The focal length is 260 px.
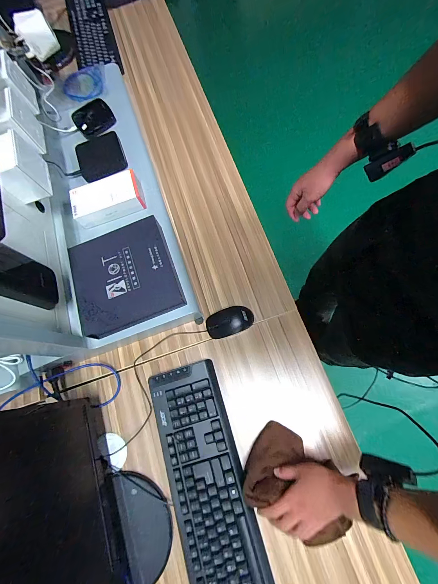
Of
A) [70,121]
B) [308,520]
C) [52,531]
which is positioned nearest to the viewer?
[308,520]

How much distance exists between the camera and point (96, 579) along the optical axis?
44.8 cm

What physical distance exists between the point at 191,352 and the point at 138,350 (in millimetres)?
122

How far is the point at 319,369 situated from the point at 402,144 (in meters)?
0.432

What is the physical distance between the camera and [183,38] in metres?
0.880

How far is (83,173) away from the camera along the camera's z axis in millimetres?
675

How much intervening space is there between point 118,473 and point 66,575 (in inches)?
5.99

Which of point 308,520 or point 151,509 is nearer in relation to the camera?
point 308,520

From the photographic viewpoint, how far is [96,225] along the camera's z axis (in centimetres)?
62.5

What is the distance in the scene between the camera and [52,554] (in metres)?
0.449

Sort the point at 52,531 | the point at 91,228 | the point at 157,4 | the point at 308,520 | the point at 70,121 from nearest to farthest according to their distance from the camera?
the point at 308,520, the point at 52,531, the point at 91,228, the point at 70,121, the point at 157,4

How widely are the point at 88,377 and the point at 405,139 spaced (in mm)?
751

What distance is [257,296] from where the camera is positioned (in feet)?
2.023

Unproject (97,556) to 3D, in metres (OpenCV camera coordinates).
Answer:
(-0.216, 0.470, 0.463)

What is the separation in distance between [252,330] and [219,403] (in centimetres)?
17.1

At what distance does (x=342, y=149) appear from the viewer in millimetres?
439

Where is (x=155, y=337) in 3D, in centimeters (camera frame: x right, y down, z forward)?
(-14.5, 10.5, 59.6)

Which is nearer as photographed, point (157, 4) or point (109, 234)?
point (109, 234)

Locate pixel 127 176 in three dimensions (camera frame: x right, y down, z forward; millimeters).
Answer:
(-210, -264, 598)

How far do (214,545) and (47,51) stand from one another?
1111 mm

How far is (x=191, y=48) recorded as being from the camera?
2.754 feet

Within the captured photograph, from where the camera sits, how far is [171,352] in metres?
0.587

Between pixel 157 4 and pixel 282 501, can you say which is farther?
pixel 157 4
